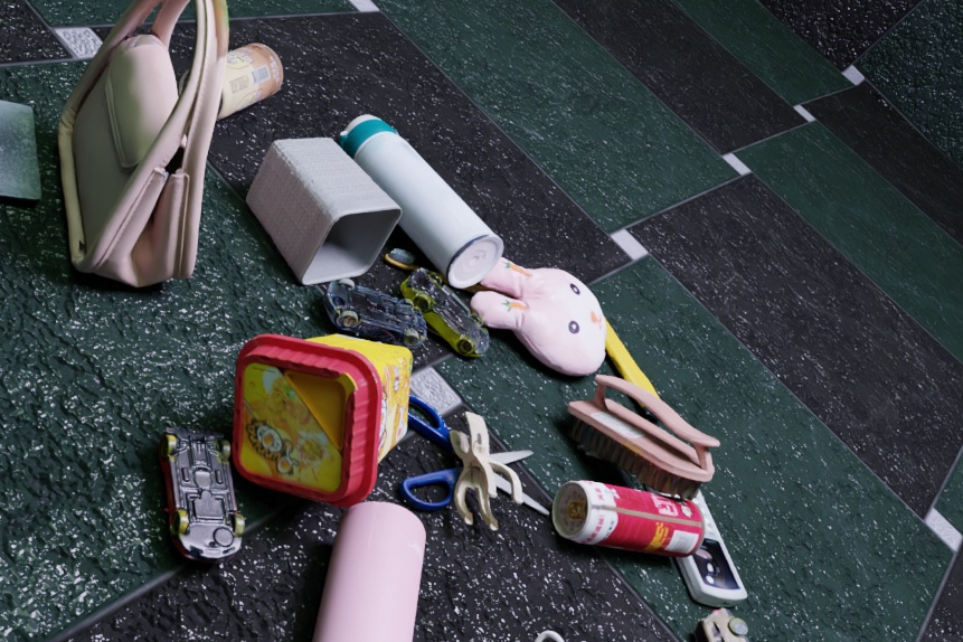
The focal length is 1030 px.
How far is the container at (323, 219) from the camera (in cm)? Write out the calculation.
Edges: (264, 156), (372, 265)
Real size across the view ≈ 14.4 cm
Apparent size = √((372 − 264)² + (265 − 156)²) = 153 px
Depth = focal length × real size / apparent size = 1030 × 14.4 / 153 = 96.9 cm
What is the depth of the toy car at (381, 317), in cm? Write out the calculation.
Edges: (323, 298), (426, 334)
Real size across the view ≈ 10.0 cm
Apparent size = √((426 − 323)² + (334 − 298)²) = 109 px
Depth = focal length × real size / apparent size = 1030 × 10.0 / 109 = 94.5 cm
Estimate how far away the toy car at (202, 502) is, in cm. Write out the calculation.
Edges: (191, 430), (213, 561)
Real size across the view ≈ 9.2 cm
Apparent size = √((213 − 191)² + (561 − 430)²) = 133 px
Depth = focal length × real size / apparent size = 1030 × 9.2 / 133 = 71.2 cm
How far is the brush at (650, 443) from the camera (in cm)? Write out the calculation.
Edges: (571, 401), (706, 482)
Real size across the view ≈ 14.4 cm
Apparent size = √((706 − 571)² + (482 − 401)²) = 157 px
Depth = focal length × real size / apparent size = 1030 × 14.4 / 157 = 94.5 cm
